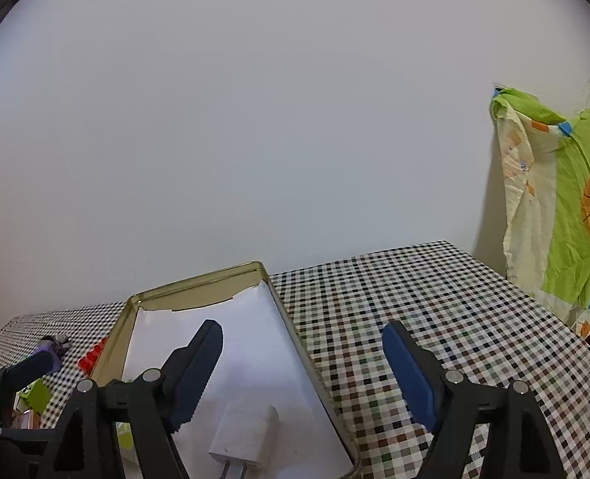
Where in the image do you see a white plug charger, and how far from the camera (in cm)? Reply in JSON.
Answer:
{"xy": [246, 434], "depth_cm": 13.1}

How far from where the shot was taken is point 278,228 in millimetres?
376

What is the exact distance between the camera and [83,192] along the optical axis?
32.0 cm

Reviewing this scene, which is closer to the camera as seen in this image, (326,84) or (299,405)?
(299,405)

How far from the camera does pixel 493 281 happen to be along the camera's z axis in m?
0.261

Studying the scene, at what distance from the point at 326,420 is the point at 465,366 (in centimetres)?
12.8

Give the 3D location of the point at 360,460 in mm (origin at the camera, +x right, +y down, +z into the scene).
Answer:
(38, 131, 107)

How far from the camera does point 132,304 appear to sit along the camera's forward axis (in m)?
0.278

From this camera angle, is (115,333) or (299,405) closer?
(299,405)

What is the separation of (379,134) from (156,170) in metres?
0.330

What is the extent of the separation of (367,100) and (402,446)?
397 millimetres

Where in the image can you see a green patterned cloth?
(563,202)

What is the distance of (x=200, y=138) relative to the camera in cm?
32.2

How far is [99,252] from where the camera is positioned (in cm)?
35.7

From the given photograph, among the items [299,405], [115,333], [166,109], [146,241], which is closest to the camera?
[299,405]

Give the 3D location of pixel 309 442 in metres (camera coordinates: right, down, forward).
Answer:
(0.009, 0.136, 0.133)

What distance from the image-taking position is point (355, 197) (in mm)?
371

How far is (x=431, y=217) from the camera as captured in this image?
393mm

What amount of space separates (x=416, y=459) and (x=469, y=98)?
0.501 m

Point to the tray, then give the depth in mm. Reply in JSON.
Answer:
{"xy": [299, 352], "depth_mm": 209}
